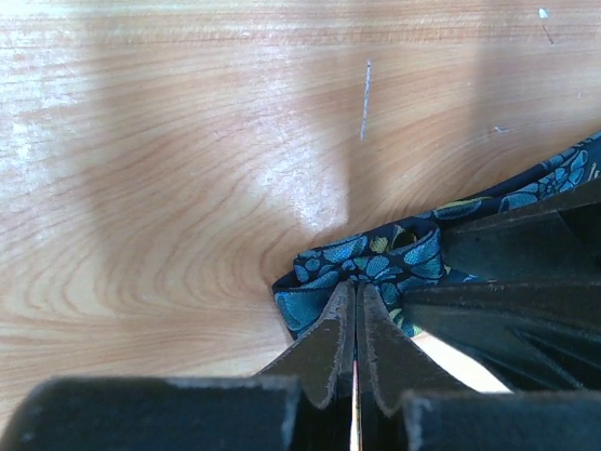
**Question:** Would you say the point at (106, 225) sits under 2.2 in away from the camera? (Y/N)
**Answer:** N

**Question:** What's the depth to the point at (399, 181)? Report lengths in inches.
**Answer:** around 6.0 in

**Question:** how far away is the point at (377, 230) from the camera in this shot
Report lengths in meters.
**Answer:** around 0.152 m

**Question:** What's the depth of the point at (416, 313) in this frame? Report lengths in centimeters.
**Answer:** around 13.8 cm

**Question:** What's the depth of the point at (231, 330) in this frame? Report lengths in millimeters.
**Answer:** around 151 mm

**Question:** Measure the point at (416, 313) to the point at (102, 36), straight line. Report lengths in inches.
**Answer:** around 4.3 in

